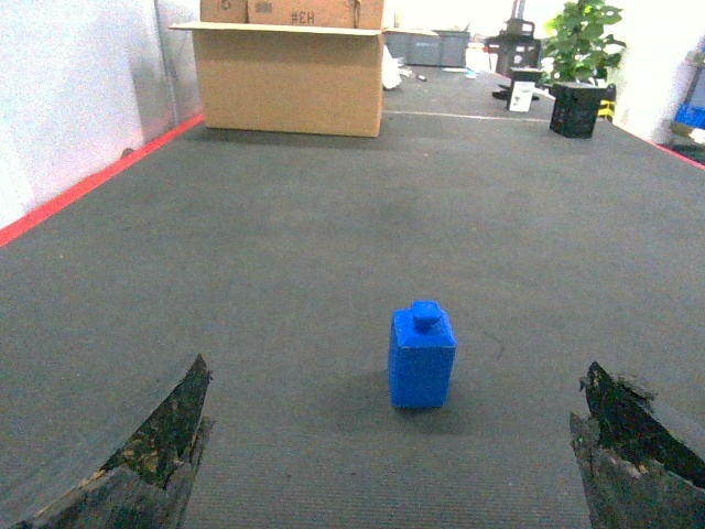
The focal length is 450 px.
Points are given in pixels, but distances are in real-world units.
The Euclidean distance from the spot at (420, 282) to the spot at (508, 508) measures 29 centimeters.
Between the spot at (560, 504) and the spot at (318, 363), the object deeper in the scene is the spot at (318, 363).
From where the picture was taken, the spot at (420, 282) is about 54 centimeters away.
